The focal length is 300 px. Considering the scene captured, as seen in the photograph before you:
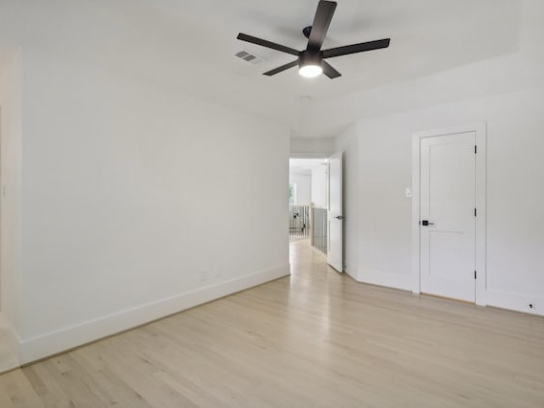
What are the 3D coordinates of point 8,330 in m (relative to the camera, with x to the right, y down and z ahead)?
(-2.38, 1.14, 2.79)

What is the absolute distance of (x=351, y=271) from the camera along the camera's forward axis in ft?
16.8

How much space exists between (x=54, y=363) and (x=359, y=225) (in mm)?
4059

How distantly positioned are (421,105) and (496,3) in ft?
6.17

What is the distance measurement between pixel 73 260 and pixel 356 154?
4046 millimetres

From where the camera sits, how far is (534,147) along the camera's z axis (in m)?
3.43

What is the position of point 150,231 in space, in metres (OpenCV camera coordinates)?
(-1.32, 0.30, 3.32)

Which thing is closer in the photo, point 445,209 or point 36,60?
point 36,60

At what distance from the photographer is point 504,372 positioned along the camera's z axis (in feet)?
7.52

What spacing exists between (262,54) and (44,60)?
1906 millimetres

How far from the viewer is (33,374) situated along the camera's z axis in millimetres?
2353

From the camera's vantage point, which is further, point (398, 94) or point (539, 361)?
point (398, 94)

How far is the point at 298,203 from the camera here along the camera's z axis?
14.8 m

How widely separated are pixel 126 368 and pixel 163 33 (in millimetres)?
2828

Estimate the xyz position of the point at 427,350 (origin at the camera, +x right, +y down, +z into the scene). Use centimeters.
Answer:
(137, 129, 264)

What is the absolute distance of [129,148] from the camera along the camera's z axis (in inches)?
123

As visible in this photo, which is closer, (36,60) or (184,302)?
(36,60)

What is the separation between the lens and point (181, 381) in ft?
7.33

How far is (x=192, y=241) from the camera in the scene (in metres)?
3.76

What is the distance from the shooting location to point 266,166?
4819mm

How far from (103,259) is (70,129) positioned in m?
1.23
